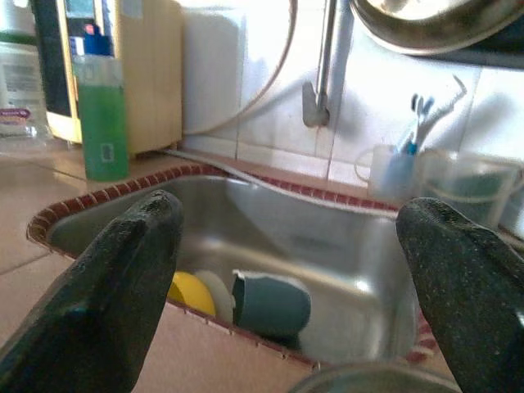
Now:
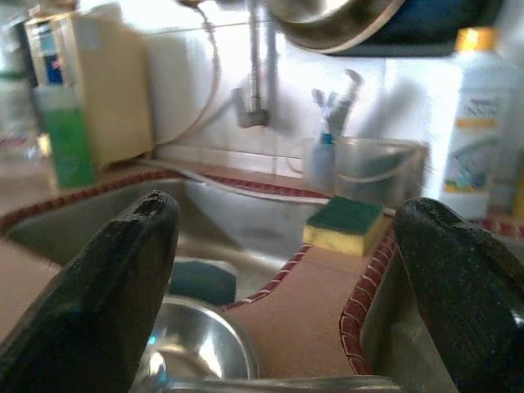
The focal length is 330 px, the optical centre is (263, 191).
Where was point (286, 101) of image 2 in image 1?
[353, 100]
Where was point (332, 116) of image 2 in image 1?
[423, 125]
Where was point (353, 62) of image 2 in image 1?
[440, 68]
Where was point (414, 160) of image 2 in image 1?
[515, 183]
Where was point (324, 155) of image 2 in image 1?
[400, 165]
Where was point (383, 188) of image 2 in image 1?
[485, 210]
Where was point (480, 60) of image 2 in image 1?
out of view
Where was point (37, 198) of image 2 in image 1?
[68, 191]
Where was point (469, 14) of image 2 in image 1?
out of view
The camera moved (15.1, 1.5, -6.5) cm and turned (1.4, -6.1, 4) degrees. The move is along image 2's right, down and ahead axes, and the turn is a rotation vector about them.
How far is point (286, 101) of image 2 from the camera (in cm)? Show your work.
Match in image 1: (353, 100)
Lens distortion: small
Without the rotation = (353, 100) rotated by (-1.4, 6.1, -4) degrees = (385, 98)
Disparity in x = 385 - 286 = 99 px
Pixels from centre = 385 - 263 = 122 px
Depth = (focal length * move right - pixels from centre * move ahead) / disparity = (330 * 15.1 - 122 * (-6.5)) / 99 = (4983 - (-793)) / 99 = 5776 / 99 = 58.3 cm
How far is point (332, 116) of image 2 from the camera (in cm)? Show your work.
Match in image 1: (423, 125)
Lens distortion: small
Without the rotation = (423, 125) rotated by (-1.4, 6.1, -4) degrees = (463, 117)
Disparity in x = 463 - 332 = 131 px
Pixels from centre = 463 - 263 = 200 px
Depth = (focal length * move right - pixels from centre * move ahead) / disparity = (330 * 15.1 - 200 * (-6.5)) / 131 = (4983 - (-1300)) / 131 = 6283 / 131 = 48.0 cm
